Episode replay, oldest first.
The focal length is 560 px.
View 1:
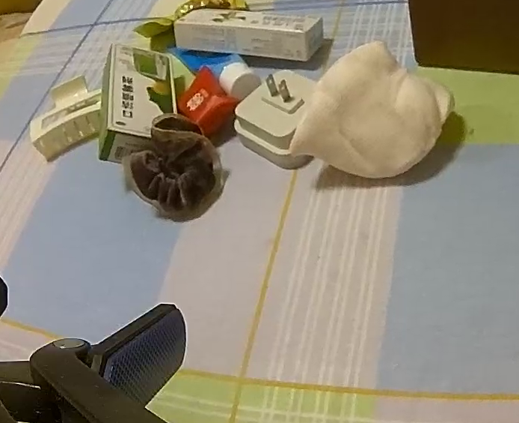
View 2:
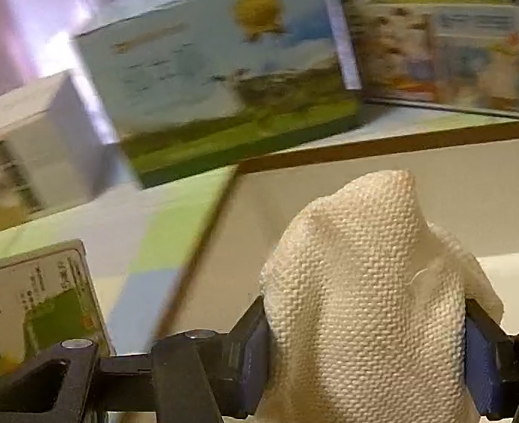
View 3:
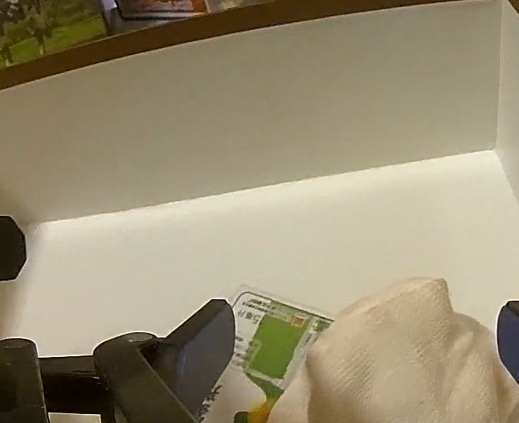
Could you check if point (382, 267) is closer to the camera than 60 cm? yes
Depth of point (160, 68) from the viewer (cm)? 27.9 cm
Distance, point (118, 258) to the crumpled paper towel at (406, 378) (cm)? 20.4 cm
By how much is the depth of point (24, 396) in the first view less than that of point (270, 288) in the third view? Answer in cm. 20.7 cm
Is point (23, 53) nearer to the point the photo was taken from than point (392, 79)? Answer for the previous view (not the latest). no
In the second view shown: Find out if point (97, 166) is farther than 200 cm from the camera no
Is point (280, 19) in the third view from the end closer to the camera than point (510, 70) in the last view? no
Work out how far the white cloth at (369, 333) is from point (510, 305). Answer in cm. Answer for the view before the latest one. 29.7 cm
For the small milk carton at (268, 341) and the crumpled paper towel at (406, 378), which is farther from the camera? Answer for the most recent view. the small milk carton
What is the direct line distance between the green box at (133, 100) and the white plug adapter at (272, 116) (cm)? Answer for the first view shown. 11.0 cm
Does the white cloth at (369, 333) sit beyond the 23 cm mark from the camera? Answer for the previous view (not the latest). no
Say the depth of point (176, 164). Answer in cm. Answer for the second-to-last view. 64.8 cm
